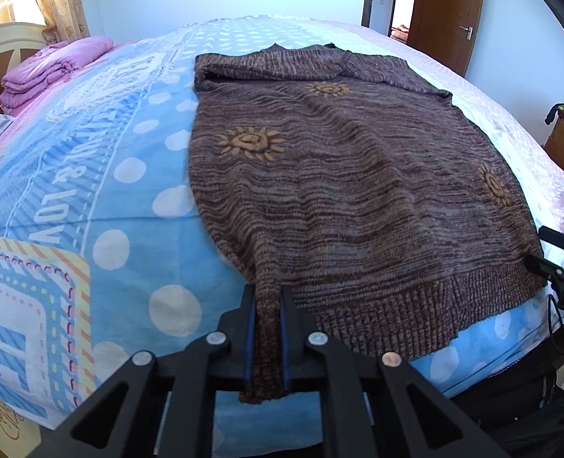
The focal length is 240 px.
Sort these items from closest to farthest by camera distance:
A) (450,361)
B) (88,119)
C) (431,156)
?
(450,361) < (431,156) < (88,119)

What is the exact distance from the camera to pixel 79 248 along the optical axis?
12.0cm

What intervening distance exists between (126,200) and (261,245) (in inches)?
4.21

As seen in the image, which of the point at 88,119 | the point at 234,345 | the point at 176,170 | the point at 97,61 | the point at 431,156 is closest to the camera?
the point at 234,345

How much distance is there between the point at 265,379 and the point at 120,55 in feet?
2.987

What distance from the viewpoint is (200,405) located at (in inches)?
1.78

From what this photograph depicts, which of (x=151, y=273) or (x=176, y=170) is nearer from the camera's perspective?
(x=151, y=273)

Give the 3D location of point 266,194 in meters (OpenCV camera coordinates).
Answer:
(-0.010, -0.022, 0.150)

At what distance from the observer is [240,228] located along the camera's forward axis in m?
0.132

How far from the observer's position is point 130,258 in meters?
0.123

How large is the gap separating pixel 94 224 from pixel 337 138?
0.200 meters

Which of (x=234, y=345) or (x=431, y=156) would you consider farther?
(x=431, y=156)

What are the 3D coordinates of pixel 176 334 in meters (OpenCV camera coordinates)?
(-0.053, 0.054, 0.105)

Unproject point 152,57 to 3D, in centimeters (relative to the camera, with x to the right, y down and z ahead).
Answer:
(-29.6, -40.7, 39.4)

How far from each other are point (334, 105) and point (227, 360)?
0.230 m

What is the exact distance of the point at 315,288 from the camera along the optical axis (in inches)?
4.72

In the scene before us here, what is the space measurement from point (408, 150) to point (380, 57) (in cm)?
34.1

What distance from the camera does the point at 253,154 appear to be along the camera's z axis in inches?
6.76

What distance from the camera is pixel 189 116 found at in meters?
0.209

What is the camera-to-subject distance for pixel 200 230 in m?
0.136

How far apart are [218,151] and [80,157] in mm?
154

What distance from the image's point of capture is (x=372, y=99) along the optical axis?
9.62 inches

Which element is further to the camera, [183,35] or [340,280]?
[183,35]
